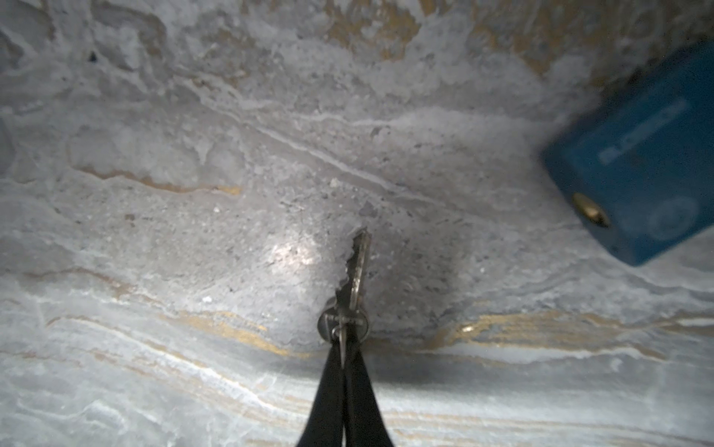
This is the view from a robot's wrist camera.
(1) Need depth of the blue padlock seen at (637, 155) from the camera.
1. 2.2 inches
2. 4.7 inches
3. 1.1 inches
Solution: 1
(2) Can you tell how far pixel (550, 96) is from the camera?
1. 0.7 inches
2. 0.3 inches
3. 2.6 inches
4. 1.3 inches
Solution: 3
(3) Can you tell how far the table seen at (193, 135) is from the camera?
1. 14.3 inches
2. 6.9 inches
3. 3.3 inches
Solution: 3
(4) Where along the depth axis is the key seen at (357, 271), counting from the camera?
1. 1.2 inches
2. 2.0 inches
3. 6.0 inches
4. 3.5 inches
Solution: 4
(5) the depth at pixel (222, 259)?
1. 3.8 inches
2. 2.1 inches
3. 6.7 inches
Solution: 1
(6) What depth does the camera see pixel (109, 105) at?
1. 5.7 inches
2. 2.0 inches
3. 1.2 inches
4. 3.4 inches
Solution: 4
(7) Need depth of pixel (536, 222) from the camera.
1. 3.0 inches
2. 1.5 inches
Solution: 1
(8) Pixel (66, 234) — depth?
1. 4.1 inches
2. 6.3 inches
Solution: 1
